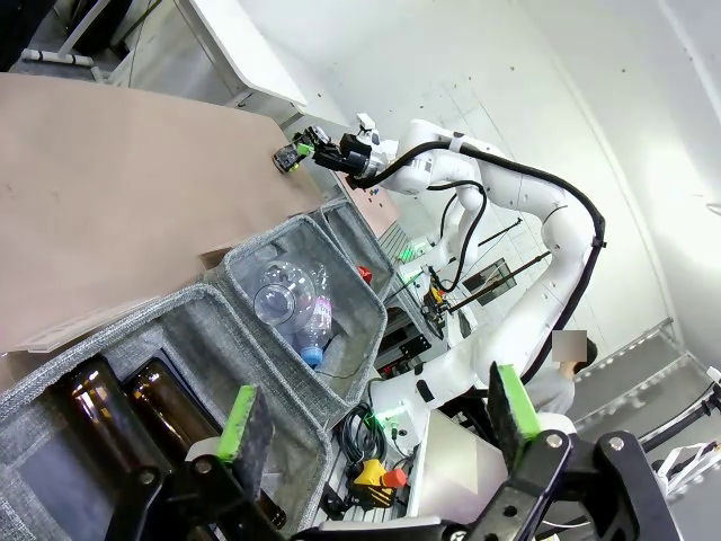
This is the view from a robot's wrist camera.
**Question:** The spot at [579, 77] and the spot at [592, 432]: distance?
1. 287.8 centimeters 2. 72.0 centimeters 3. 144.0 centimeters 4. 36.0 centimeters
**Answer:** 1. 287.8 centimeters

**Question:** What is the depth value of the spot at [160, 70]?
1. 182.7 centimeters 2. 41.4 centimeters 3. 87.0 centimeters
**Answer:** 1. 182.7 centimeters

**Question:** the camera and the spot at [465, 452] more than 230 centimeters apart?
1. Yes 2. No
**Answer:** 2. No

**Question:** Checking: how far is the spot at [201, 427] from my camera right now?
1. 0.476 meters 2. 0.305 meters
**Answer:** 2. 0.305 meters

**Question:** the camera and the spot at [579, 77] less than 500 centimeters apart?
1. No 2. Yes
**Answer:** 2. Yes

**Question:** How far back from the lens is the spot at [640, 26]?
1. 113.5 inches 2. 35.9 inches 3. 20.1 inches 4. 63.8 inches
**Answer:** 4. 63.8 inches

